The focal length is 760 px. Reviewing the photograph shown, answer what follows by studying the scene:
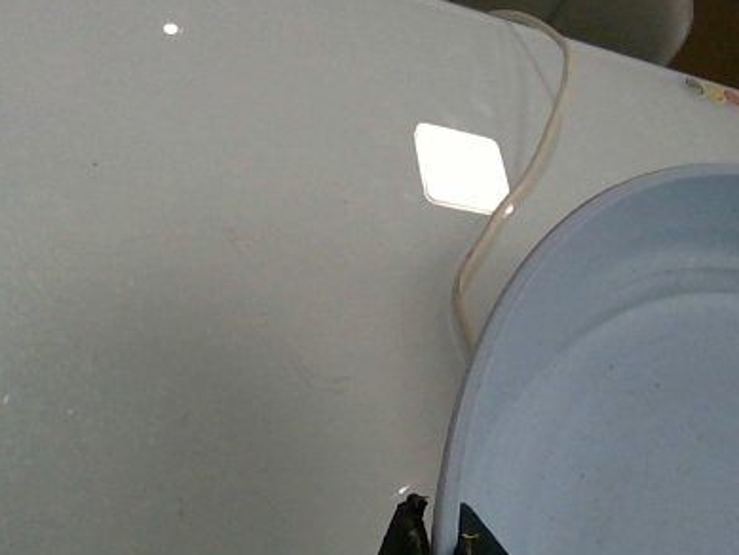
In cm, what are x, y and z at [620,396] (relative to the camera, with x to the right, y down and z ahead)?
(4.6, 2.2, 14.0)

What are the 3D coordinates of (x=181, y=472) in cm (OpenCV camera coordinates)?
(-9.0, 9.3, 35.2)

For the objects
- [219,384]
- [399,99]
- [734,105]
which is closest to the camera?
[219,384]

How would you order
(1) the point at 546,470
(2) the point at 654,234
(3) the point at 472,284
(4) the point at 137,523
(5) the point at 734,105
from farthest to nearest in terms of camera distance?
1. (5) the point at 734,105
2. (3) the point at 472,284
3. (4) the point at 137,523
4. (2) the point at 654,234
5. (1) the point at 546,470

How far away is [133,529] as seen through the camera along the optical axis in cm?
32.7

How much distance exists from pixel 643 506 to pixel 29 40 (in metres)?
0.477

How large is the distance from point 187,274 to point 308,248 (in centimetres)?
8.2

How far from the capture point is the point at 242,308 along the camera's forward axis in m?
0.423

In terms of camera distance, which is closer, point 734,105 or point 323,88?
point 323,88

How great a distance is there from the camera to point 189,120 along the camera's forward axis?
49.5cm

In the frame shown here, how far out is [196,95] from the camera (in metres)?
0.512

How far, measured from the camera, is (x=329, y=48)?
60.0cm

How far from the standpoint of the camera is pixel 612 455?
5.23 inches

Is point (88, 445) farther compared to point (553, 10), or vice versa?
point (553, 10)

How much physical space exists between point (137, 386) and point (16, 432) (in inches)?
2.37

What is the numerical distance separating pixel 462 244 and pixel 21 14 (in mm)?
325

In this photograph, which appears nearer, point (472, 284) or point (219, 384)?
point (219, 384)

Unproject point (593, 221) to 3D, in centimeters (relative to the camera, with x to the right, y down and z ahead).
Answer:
(3.6, -0.9, 12.6)

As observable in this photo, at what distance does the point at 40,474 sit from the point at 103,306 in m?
0.096

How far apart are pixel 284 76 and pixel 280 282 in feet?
0.610

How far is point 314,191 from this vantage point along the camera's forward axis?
1.646 ft

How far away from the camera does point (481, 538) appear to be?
8.7cm

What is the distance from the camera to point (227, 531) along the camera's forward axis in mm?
343
